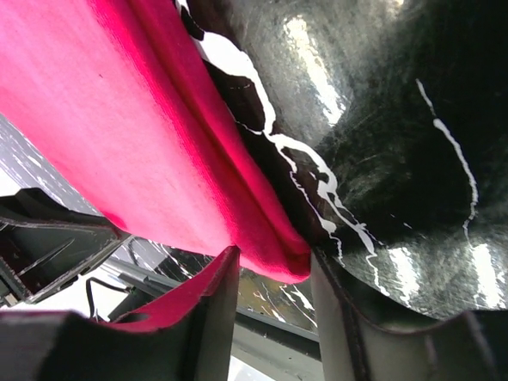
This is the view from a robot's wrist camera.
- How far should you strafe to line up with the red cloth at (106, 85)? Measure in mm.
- It's 65 millimeters left.
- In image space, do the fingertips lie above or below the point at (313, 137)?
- The fingertips appear below the point at (313, 137) in the photo.
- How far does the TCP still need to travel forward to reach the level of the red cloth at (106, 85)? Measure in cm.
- 3.9 centimeters more.
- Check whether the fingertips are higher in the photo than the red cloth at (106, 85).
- No.
